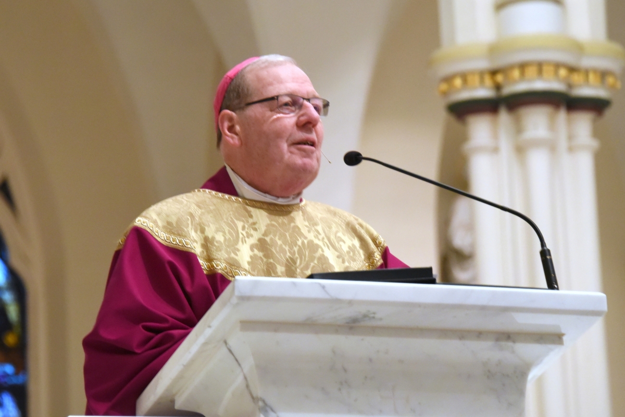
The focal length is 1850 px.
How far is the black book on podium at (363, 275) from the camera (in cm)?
372.9
